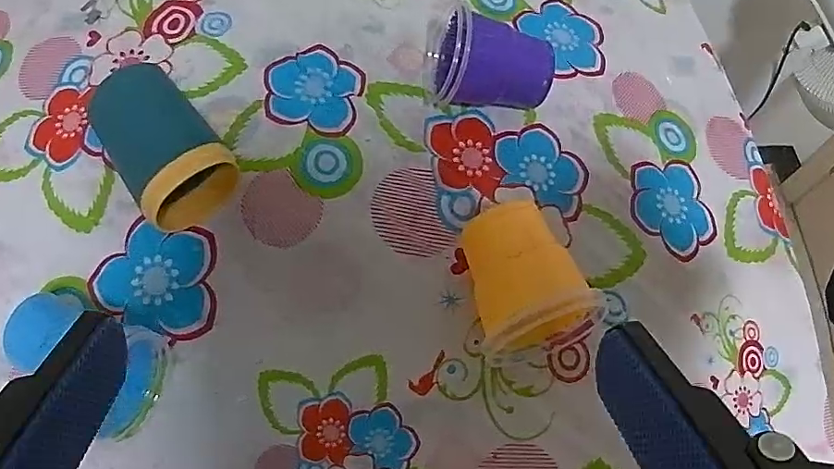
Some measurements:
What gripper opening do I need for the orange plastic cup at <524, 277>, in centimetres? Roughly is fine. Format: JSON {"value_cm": 6}
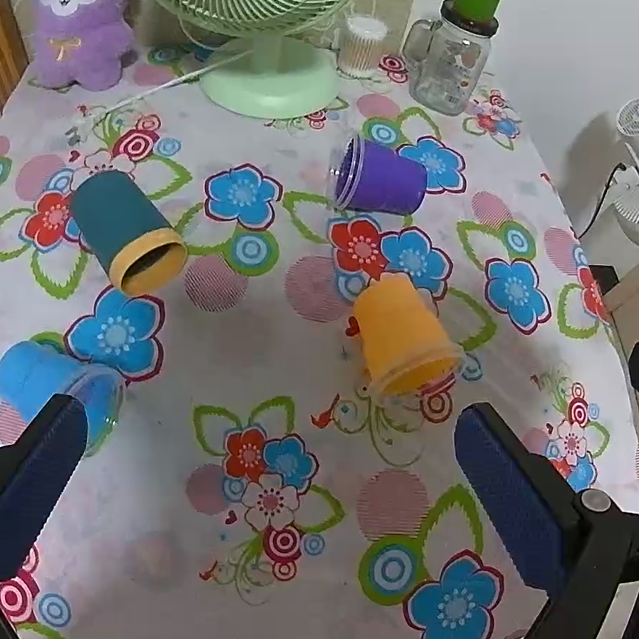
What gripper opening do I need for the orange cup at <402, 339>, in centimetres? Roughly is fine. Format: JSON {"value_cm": 7}
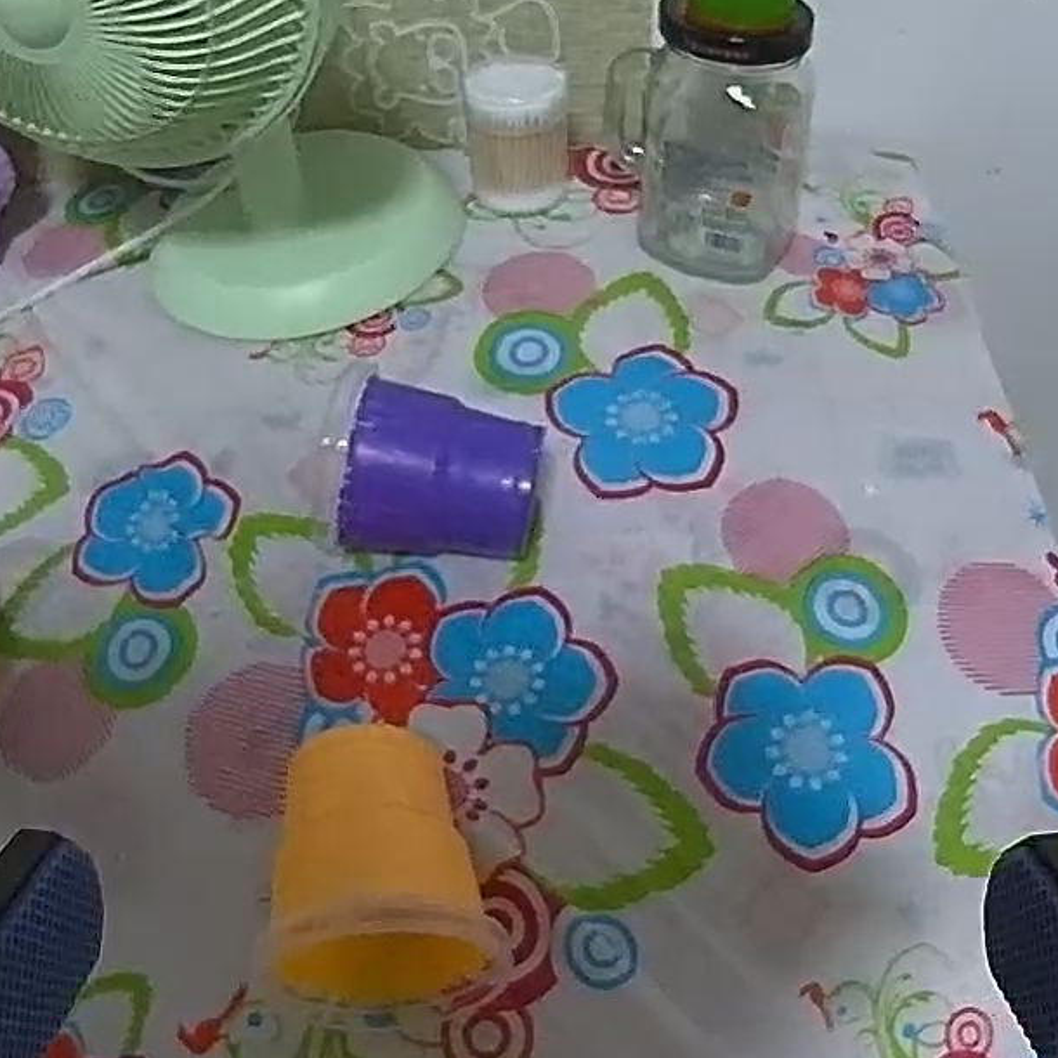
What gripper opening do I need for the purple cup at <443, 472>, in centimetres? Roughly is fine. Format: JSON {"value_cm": 7}
